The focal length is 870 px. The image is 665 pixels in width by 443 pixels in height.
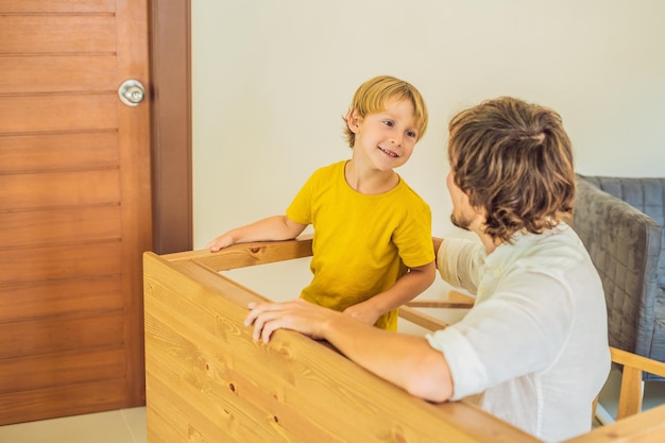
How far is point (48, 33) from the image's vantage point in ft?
8.57

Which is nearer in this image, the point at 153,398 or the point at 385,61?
the point at 153,398

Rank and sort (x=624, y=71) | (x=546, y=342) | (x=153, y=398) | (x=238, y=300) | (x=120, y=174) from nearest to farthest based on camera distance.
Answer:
(x=546, y=342) → (x=238, y=300) → (x=153, y=398) → (x=120, y=174) → (x=624, y=71)

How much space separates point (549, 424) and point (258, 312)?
55 centimetres

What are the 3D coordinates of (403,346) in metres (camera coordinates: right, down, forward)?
(0.11, 0.20, 1.37)

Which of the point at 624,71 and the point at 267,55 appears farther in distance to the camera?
the point at 624,71

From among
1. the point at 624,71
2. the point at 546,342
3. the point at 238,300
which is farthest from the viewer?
the point at 624,71

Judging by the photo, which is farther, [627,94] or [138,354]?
[627,94]

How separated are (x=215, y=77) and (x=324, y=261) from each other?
927 millimetres

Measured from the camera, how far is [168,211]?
279 cm

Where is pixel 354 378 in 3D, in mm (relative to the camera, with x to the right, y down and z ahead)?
(35, 250, 1391)

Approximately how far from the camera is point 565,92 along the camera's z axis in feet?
11.5

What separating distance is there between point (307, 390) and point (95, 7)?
1.61 meters

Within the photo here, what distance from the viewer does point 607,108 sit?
3602 mm

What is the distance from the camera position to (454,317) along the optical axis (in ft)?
11.8

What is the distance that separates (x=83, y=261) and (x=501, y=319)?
1.82 meters

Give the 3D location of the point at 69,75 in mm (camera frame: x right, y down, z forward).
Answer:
(-802, -444, 2664)

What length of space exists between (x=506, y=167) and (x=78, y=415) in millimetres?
2018

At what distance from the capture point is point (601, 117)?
11.8 feet

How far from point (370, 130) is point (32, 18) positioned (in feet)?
3.78

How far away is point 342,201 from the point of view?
218 centimetres

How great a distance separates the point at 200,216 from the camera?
291 cm

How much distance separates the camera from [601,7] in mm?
3455
